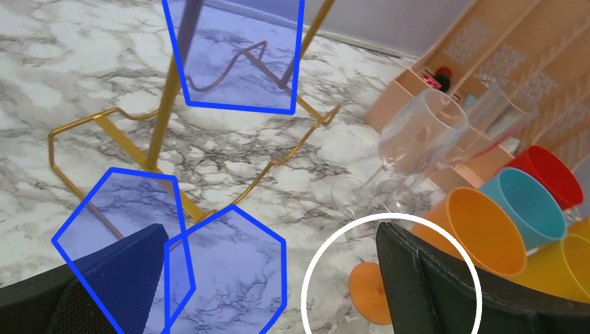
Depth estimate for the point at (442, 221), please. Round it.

30cm.

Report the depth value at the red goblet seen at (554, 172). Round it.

45cm.

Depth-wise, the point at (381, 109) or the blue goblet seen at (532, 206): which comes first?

The blue goblet seen at (532, 206).

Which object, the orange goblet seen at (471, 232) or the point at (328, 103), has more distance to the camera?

The point at (328, 103).

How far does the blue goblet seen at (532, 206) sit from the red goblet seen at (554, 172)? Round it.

8cm.

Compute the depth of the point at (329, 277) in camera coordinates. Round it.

41cm.

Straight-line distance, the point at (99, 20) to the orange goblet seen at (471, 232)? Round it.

53cm.

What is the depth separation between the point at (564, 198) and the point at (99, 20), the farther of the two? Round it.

7cm.

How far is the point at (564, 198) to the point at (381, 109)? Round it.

27cm.

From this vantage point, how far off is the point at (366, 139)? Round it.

59cm.

